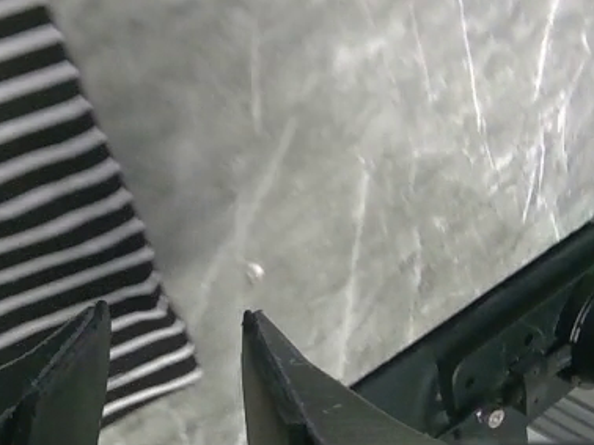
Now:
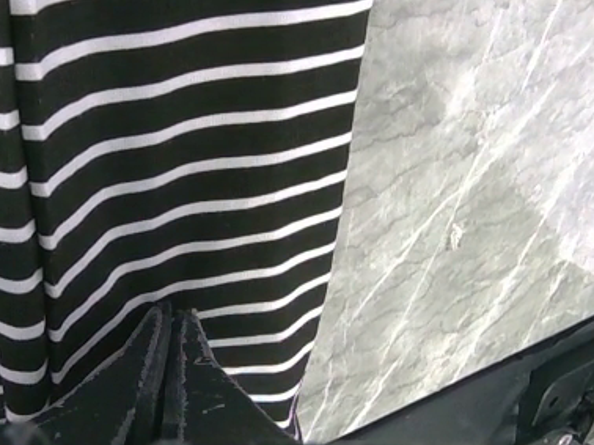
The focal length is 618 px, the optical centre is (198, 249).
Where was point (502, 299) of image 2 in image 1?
[353, 307]
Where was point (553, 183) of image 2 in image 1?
[352, 193]
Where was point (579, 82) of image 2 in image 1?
[325, 106]
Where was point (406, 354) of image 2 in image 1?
hidden
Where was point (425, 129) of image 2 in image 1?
[162, 200]
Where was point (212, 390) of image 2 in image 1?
on the gripper
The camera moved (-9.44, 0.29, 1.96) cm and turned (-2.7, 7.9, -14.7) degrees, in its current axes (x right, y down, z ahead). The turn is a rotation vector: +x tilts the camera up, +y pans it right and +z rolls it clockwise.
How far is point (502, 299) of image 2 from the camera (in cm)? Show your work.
Same point in image 1: (353, 307)
Lens distortion: small
With the camera's turn undone = (353, 307) rotated by (2.7, -7.9, 14.7) degrees = (250, 303)
Shift in x = 250 - 502 = -252 px
Pixels from centre = 250 - 198 = 52 px
Depth = (focal length * move right - pixels from centre * move ahead) / shift = (618 * (-9.44) - 52 * 1.96) / (-252) = (-5833.92 - 101.92) / (-252) = -5935.84 / (-252) = 23.6 cm
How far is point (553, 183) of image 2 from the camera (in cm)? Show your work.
Same point in image 1: (352, 193)
Lens distortion: small
With the camera's turn undone = (352, 193) rotated by (2.7, -7.9, 14.7) degrees = (278, 195)
Shift in x = 278 - 553 = -275 px
Pixels from centre = 278 - 198 = 80 px
Depth = (focal length * move right - pixels from centre * move ahead) / shift = (618 * (-9.44) - 80 * 1.96) / (-275) = (-5833.92 - 156.8) / (-275) = -5990.72 / (-275) = 21.8 cm
